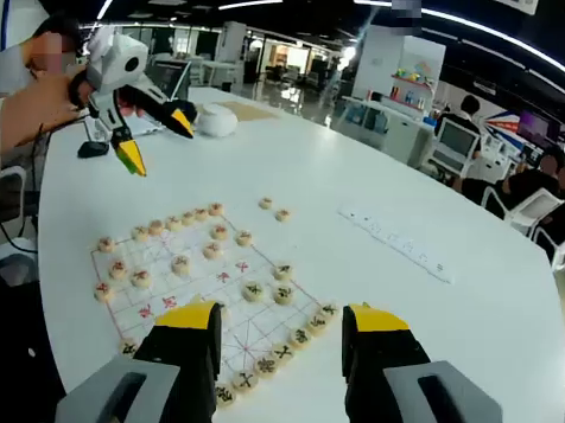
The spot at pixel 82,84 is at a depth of 0.23 meters.
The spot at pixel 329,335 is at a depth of 0.29 meters.
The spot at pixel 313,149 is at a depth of 0.87 meters.
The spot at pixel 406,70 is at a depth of 3.18 meters.
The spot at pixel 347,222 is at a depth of 0.52 meters.
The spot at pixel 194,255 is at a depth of 0.36 meters.
